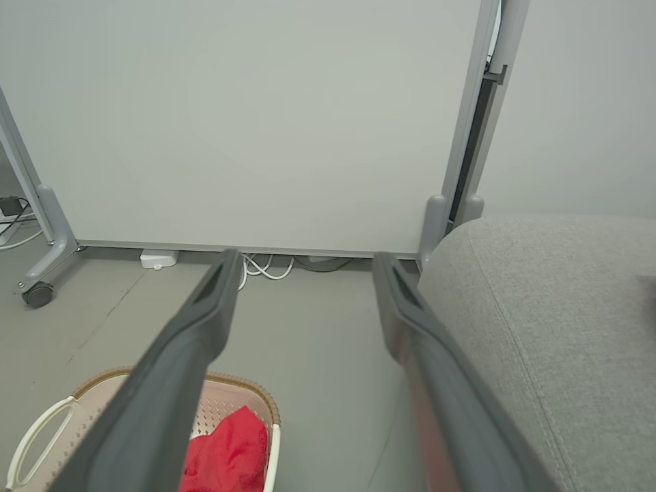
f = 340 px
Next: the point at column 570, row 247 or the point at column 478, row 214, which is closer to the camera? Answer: point at column 570, row 247
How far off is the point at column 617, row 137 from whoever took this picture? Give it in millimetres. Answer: 652
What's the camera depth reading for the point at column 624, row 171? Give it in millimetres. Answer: 691
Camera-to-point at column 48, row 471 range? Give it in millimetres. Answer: 368
